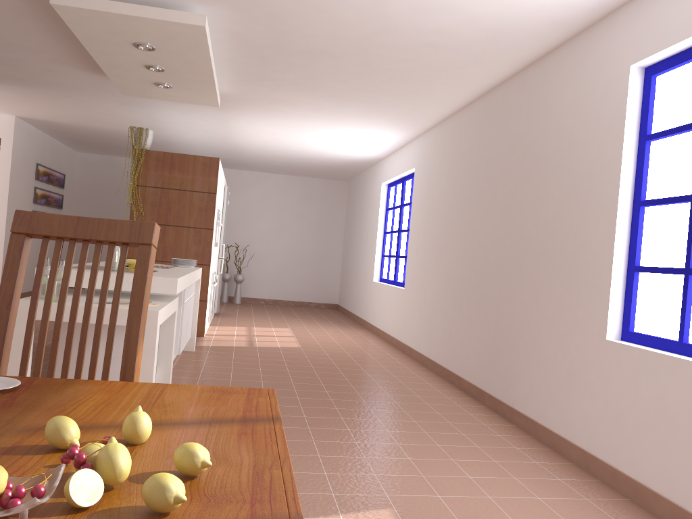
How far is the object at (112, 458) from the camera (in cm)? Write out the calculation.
Edge pixels: (127, 448), (101, 477)
Actual span ≈ 4.3 cm
Apparent span = sqrt((127 - 101)^2 + (477 - 448)^2) = 39 px
Focal length ≈ 600 px
Distance from the camera = focal length * actual span / apparent span = 600 * 4.3 / 39 = 66.2 cm
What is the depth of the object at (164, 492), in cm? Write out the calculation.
Edge pixels: (141, 491), (185, 491)
Actual span ≈ 4.5 cm
Apparent span = 185 - 141 = 44 px
Distance from the camera = focal length * actual span / apparent span = 600 * 4.5 / 44 = 61.4 cm
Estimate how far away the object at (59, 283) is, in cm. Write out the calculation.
Edge pixels: (62, 259), (54, 302)
Actual span ≈ 23.6 cm
Apparent span = sqrt((62 - 54)^2 + (302 - 259)^2) = 44 px
Distance from the camera = focal length * actual span / apparent span = 600 * 23.6 / 44 = 321.8 cm
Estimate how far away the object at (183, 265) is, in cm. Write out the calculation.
Edge pixels: (174, 266), (196, 265)
Actual span ≈ 21.2 cm
Apparent span = sqrt((196 - 174)^2 + (266 - 265)^2) = 22 px
Distance from the camera = focal length * actual span / apparent span = 600 * 21.2 / 22 = 578.2 cm
